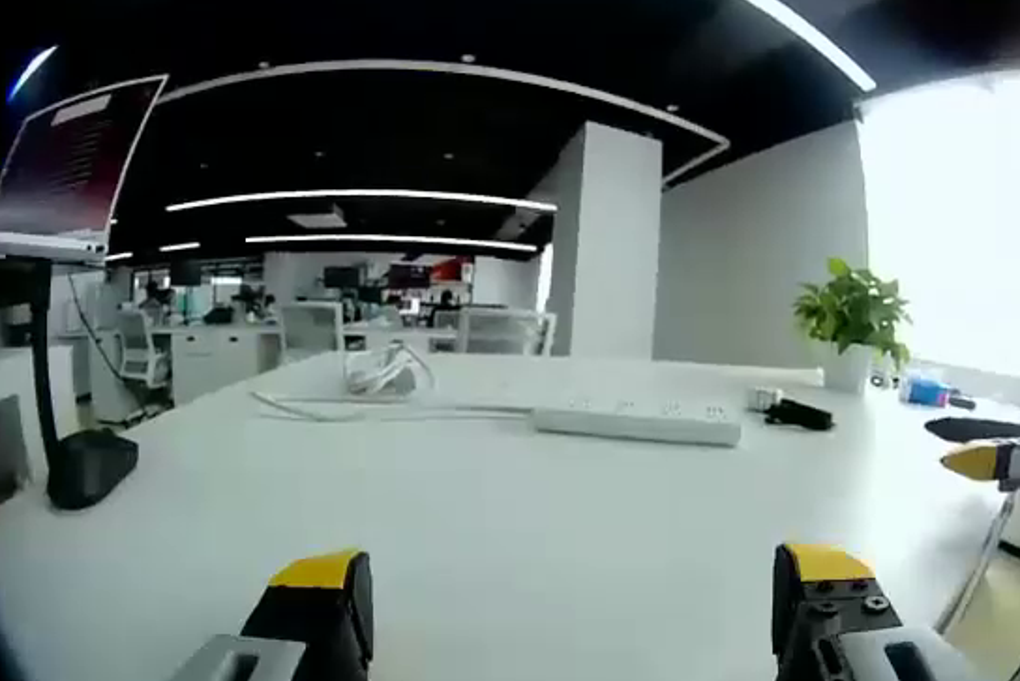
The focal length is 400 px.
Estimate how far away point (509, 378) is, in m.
0.66
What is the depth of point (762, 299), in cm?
256.4
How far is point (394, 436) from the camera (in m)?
0.31
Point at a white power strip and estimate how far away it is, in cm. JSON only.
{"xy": [664, 423], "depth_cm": 36.2}
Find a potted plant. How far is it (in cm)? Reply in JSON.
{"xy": [852, 312], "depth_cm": 81.3}
